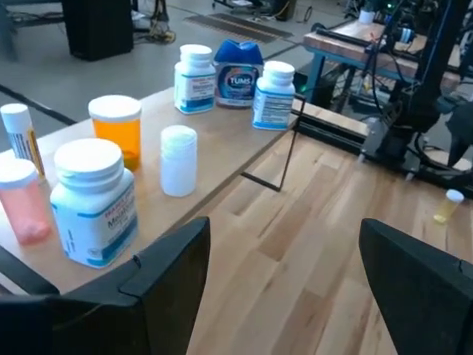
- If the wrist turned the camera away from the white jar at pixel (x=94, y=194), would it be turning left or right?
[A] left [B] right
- B
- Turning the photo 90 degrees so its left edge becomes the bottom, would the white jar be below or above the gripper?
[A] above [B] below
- B
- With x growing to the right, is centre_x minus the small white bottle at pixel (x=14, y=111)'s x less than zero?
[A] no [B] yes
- A
